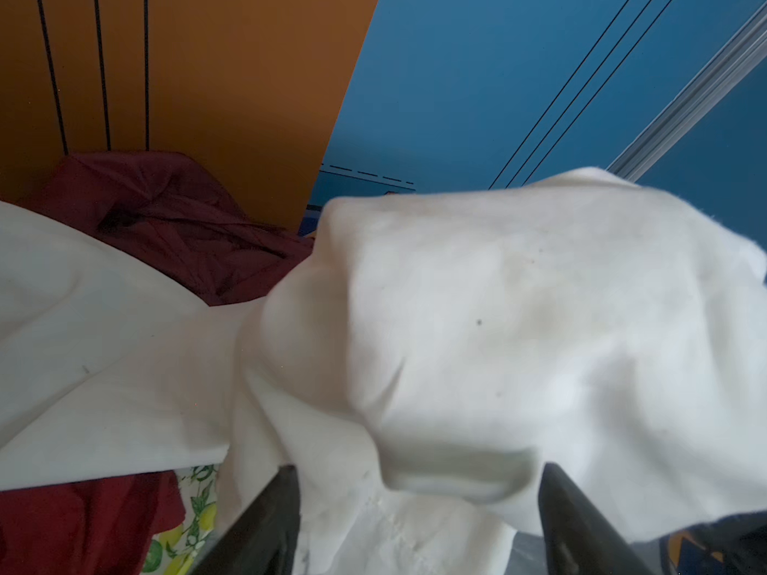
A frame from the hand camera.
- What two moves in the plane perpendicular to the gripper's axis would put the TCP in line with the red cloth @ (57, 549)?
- Left: 9.5 inches, down: 6.8 inches.
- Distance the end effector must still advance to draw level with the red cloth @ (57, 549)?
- 3.3 inches.
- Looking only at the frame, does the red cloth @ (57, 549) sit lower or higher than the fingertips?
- Lower.
